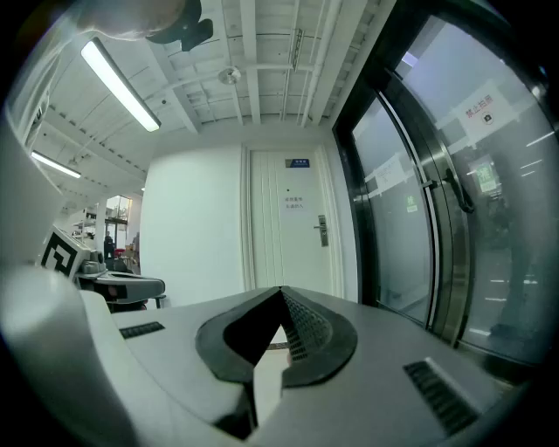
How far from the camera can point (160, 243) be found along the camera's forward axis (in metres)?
1.198

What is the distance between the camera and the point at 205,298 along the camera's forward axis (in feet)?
3.804

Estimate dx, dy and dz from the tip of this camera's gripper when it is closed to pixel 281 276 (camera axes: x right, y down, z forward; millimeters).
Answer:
(18, 490, 1177)

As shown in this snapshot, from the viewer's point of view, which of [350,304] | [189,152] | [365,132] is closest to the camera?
[350,304]

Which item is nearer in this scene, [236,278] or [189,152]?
[236,278]

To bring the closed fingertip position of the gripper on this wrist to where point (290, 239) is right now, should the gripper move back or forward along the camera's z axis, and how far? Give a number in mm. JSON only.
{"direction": "forward", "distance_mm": 1235}

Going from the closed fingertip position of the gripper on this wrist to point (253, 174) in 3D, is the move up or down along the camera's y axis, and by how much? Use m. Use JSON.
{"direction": "up", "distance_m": 0.598}

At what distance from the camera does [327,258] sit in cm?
132.8

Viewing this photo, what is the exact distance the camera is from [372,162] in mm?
1093

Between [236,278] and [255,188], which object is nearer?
[236,278]

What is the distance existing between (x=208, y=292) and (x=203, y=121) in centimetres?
218.4

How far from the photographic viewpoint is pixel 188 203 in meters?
1.281

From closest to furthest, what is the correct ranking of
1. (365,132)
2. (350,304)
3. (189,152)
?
(350,304)
(365,132)
(189,152)

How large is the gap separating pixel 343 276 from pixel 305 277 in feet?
1.363

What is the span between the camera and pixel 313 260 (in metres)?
1.321

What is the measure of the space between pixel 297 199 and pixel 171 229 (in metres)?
1.445

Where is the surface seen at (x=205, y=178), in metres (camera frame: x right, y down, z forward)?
(-0.844, -0.500, 1.333)

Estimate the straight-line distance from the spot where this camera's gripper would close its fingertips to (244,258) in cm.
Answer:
122.6

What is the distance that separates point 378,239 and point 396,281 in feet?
1.427

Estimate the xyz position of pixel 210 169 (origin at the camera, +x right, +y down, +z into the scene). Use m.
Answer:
(-0.807, -0.608, 1.349)

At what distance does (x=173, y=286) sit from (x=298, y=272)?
1.394m

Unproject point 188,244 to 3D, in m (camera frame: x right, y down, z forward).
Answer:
(-0.978, 0.234, 1.225)

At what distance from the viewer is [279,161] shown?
144.4 cm

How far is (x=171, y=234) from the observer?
4.016 feet

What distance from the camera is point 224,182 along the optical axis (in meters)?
1.338

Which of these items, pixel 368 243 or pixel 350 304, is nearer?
pixel 350 304

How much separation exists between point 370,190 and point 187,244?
6.563 feet
